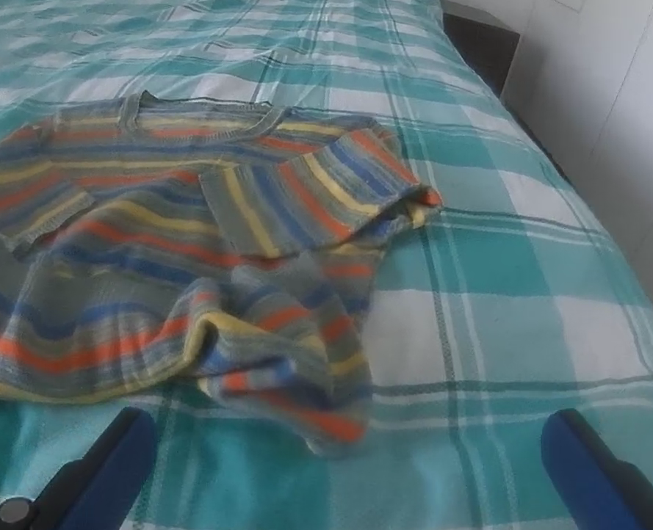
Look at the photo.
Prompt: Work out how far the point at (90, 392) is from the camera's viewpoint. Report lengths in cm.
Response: around 22.0 centimeters

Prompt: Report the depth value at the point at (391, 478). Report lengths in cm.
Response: around 21.4 centimeters

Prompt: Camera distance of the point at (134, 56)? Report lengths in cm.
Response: around 62.0 centimeters

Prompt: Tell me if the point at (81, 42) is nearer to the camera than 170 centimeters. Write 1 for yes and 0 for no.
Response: 1

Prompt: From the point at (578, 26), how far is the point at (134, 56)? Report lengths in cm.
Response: around 148.2 centimeters

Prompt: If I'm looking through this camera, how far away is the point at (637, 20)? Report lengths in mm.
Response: around 973 millimeters

